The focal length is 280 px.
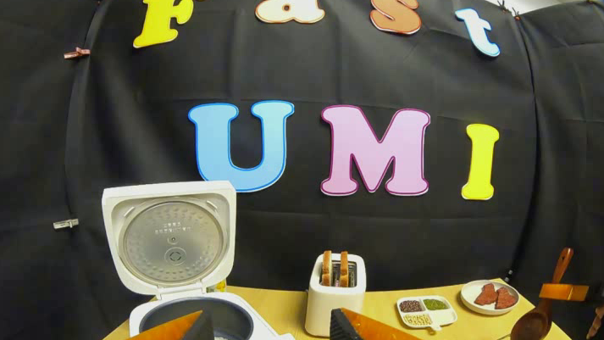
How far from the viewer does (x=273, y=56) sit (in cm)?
79.5

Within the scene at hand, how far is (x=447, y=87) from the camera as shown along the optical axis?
0.800m

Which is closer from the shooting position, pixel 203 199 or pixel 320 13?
pixel 203 199

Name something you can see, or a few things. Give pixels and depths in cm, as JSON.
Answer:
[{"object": "toaster", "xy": [334, 297], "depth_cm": 50.0}, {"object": "divided dish", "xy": [425, 312], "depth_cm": 57.9}, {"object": "plate", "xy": [471, 300], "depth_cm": 61.7}]

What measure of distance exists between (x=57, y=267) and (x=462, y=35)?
177.9 centimetres

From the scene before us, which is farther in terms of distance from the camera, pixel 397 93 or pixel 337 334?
pixel 397 93

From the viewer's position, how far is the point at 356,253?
82.2 cm

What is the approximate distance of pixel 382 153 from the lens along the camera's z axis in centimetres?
81.1

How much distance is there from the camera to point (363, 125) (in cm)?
80.8

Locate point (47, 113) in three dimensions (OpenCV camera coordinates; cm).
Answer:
(-87.4, -25.8, 61.5)

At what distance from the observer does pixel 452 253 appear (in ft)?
2.698

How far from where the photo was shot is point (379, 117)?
80.7cm

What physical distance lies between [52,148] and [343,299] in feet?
3.453

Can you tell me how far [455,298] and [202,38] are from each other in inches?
49.19

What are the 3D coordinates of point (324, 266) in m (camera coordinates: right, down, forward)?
(0.055, 0.238, 0.559)

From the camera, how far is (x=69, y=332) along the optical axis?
0.542m

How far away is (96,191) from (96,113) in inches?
13.02
